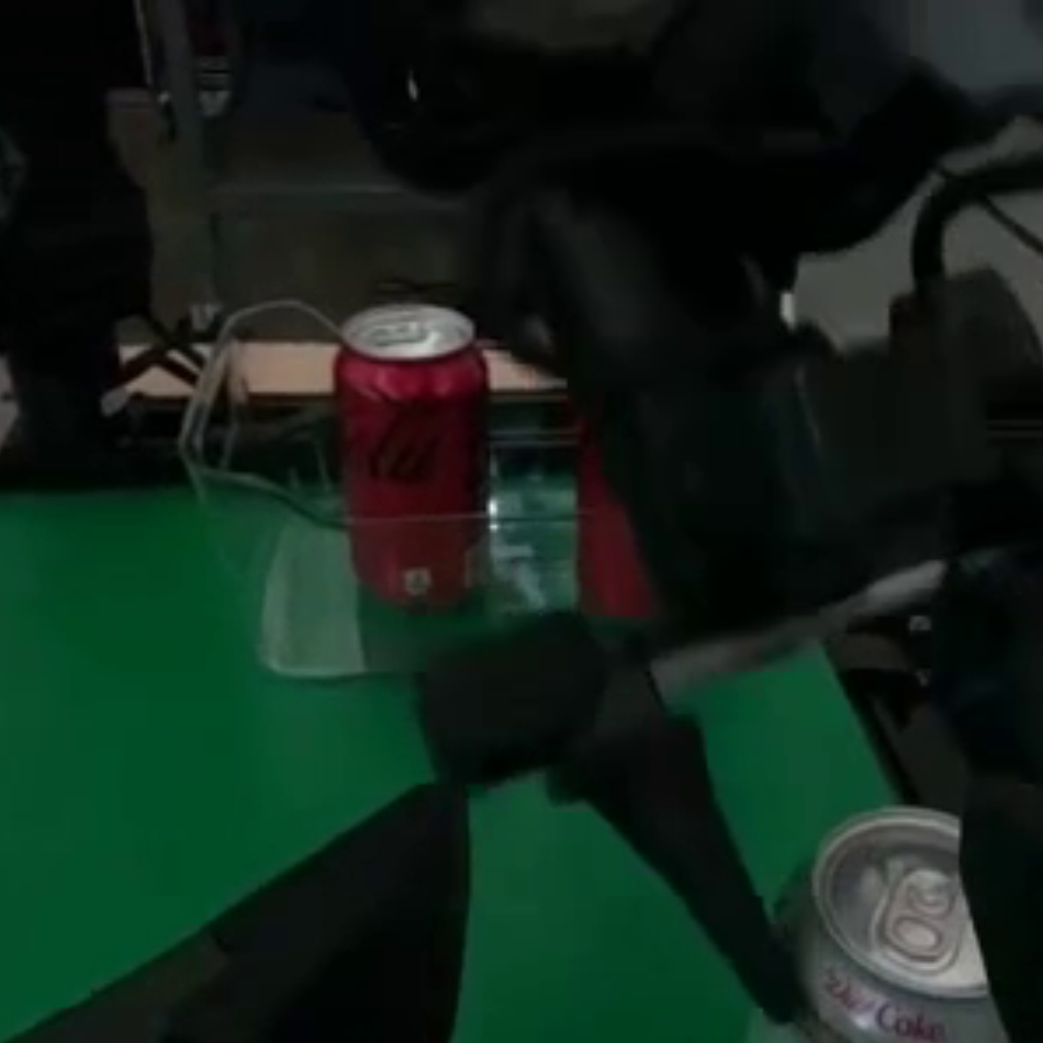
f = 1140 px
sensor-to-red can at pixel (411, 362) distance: 18.1 inches
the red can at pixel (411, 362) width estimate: 2.3 inches
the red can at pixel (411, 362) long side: 5.2 inches
